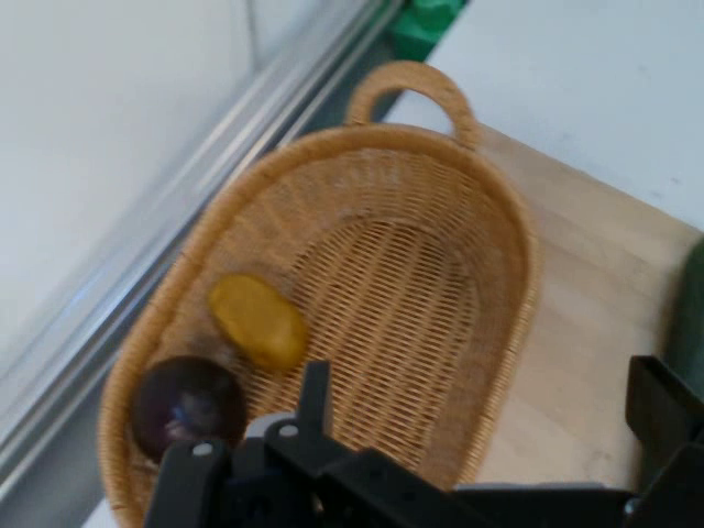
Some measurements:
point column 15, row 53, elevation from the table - 19.8 centimetres
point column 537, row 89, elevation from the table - 0.0 centimetres
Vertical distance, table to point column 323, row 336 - 1.7 centimetres
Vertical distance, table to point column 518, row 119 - 0.0 centimetres
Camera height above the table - 46.2 centimetres
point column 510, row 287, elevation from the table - 3.8 centimetres
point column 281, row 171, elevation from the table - 7.9 centimetres
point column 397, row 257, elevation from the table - 1.9 centimetres
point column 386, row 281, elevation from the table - 1.7 centimetres
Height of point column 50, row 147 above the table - 11.4 centimetres
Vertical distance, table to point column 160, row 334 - 7.3 centimetres
